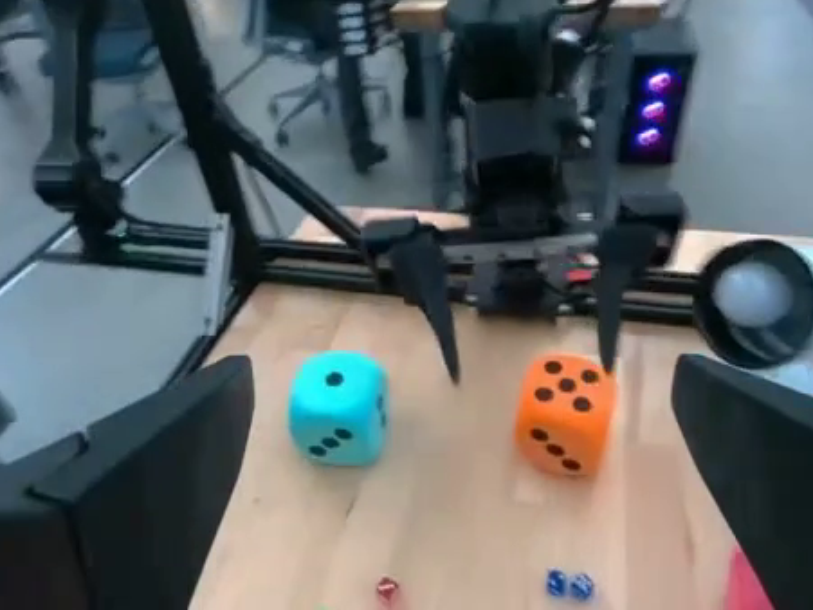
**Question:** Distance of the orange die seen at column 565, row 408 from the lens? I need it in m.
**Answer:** 0.491 meters

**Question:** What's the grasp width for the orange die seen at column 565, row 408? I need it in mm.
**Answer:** 76 millimeters

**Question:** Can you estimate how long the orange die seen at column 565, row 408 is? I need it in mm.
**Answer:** 110 millimeters

